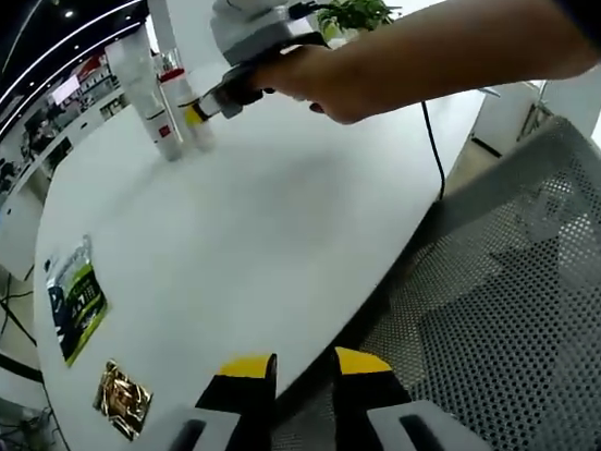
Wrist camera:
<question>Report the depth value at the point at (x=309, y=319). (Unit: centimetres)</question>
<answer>15.3 centimetres</answer>
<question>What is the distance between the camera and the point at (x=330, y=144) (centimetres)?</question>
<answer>28.4 centimetres</answer>
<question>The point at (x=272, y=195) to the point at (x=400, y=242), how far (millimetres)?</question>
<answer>130 millimetres</answer>
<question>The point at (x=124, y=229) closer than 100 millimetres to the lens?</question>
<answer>Nope</answer>
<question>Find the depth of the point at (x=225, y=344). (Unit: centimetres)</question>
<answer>14.3 centimetres</answer>
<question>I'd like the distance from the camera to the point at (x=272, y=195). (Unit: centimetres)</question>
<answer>23.1 centimetres</answer>
